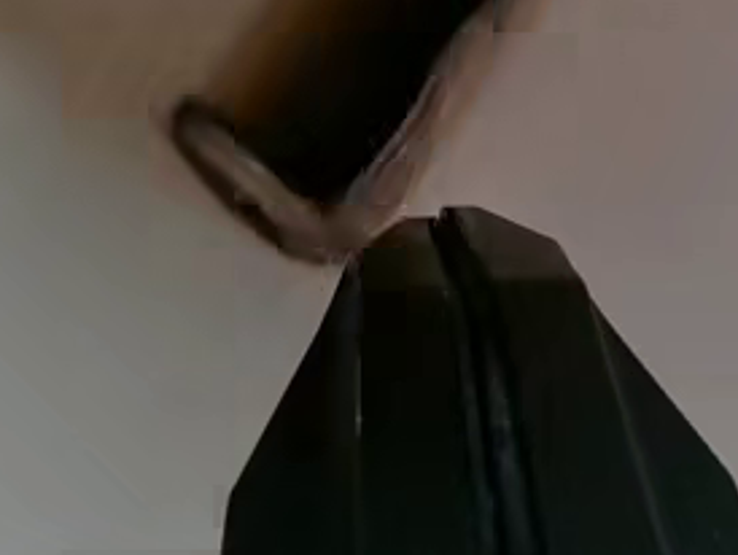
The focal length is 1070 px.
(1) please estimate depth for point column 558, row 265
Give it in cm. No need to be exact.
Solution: 8 cm
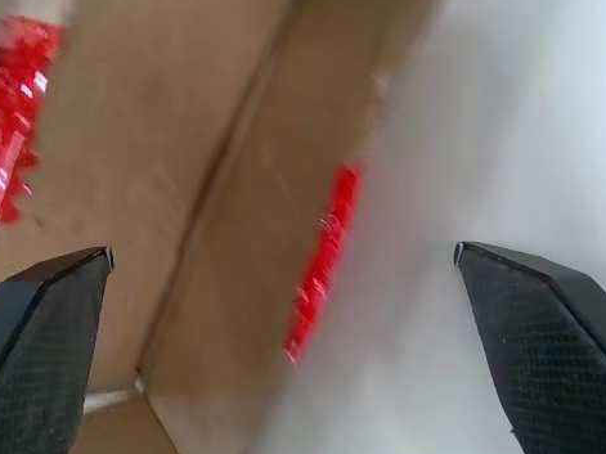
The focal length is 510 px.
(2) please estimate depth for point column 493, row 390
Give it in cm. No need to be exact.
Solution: 10 cm
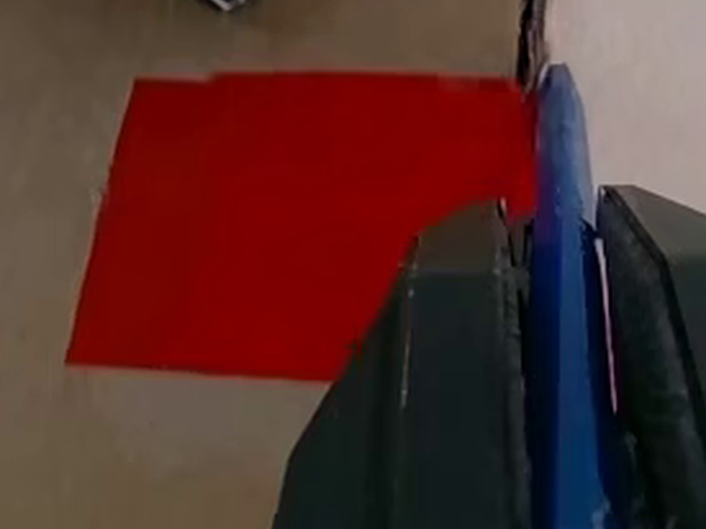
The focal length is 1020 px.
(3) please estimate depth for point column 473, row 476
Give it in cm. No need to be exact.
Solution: 6 cm
